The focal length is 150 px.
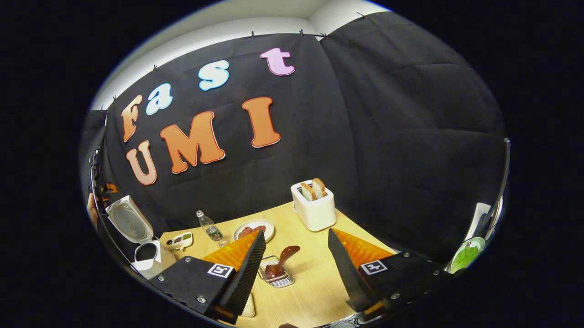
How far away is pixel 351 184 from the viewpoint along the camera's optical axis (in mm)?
1049

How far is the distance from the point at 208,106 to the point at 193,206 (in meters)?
0.710

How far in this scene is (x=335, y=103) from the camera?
0.886 m

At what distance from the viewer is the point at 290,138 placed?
86.1 cm

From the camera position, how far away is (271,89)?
75.4 centimetres

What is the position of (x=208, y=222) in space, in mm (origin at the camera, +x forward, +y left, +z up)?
(493, 356, -265)

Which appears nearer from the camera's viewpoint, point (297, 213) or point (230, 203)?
point (297, 213)

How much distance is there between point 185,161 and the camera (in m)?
0.684

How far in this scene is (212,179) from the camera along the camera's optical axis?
762 millimetres

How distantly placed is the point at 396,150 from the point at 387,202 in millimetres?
387

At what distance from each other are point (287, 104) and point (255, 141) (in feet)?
1.054

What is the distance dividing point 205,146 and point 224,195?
1.141 feet

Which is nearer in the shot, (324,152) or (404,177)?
(404,177)

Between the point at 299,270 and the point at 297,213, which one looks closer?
the point at 299,270

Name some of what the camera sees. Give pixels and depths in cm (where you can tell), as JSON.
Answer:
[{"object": "white toaster", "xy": [314, 206], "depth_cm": 49.1}, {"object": "water bottle", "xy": [209, 227]}, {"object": "wire chopstick holder", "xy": [275, 275]}, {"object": "small dish", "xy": [183, 239], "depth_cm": 55.6}, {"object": "dark wooden spoon", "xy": [283, 259], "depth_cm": 27.7}, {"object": "white rice cooker", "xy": [152, 262]}]

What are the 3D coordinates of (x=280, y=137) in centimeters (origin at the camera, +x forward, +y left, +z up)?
(84.2, 7.9, 19.3)

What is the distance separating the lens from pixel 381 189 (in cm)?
81.3

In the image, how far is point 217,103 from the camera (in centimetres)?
67.2
